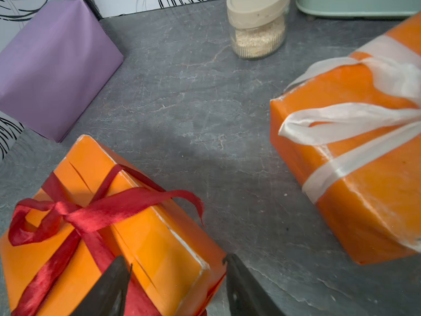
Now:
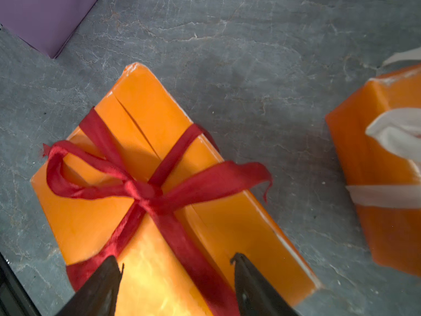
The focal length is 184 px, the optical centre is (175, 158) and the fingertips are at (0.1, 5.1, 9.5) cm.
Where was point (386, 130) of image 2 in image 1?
[287, 128]
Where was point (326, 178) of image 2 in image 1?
[286, 189]
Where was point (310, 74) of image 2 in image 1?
[250, 113]
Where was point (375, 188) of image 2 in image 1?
[310, 180]
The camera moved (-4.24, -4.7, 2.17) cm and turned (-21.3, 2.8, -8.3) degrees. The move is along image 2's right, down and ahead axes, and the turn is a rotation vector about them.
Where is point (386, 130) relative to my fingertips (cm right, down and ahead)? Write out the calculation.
Match in image 1: (287, 128)
Lens distortion: small
With the camera's turn undone = (287, 128) rotated by (21.3, -2.8, 8.3) degrees = (296, 71)
Parallax in x = 296 - 386 = -90 px
Pixels from centre = 296 - 175 = 121 px
Depth = (focal length * move right - pixels from centre * move ahead) / parallax = (184 * (-4.24) - 121 * 2.17) / (-90) = (-780.16 - 262.57) / (-90) = -1042.73 / (-90) = 11.6 cm
Right of the camera: about 13.4 cm
Down from the camera: about -1.6 cm
Offset = (right, down, depth) - fingertips = (13.4, -1.6, 11.6) - (0.1, 5.1, 9.5) = (13.3, -6.7, 2.1) cm
Between the fingers? no
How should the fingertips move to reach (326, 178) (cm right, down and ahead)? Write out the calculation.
Match in image 1: (286, 189)
Lens distortion: small
With the camera's turn undone = (286, 189) rotated by (21.3, -2.8, 8.3) degrees = (273, 135)
Parallax in x = 273 - 326 = -53 px
Pixels from centre = 273 - 175 = 98 px
Depth = (focal length * move right - pixels from centre * move ahead) / parallax = (184 * (-4.24) - 98 * 2.17) / (-53) = (-780.16 - 212.66) / (-53) = -992.82 / (-53) = 18.7 cm
Right of the camera: about 15.5 cm
Down from the camera: about 1.8 cm
Offset = (right, down, depth) - fingertips = (15.5, 1.8, 18.7) - (0.1, 5.1, 9.5) = (15.4, -3.3, 9.2) cm
Between the fingers? no
